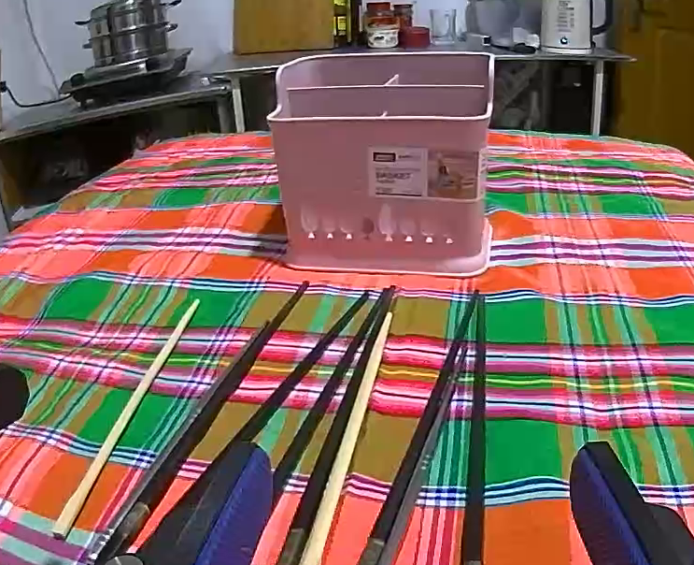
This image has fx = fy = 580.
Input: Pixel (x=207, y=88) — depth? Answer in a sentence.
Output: I'd say 138 cm.
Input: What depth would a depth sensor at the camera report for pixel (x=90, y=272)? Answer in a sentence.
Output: I'd estimate 43 cm.
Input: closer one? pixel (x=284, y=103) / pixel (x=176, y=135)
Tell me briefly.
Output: Going with pixel (x=284, y=103).
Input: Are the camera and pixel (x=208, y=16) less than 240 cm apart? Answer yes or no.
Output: yes
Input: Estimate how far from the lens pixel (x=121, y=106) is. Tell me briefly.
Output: 135 cm or so.
